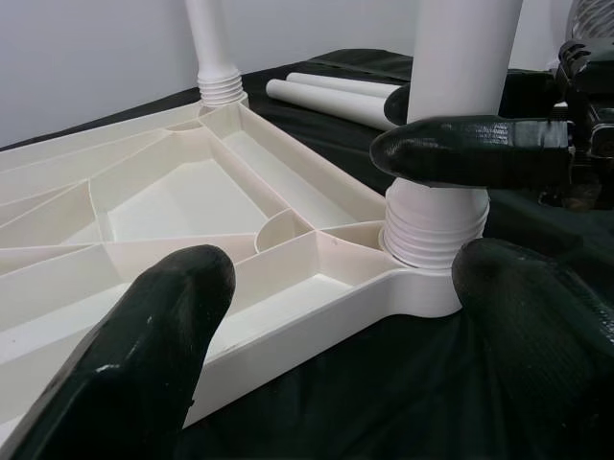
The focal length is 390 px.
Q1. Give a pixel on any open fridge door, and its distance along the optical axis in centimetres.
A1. not in frame

Q2. Would you say the surface at (484, 306) is behind the ribbed collar @ (434, 224), depth-wise, from the camera's view?
A2. no

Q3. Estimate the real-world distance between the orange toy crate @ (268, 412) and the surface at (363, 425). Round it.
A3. not found

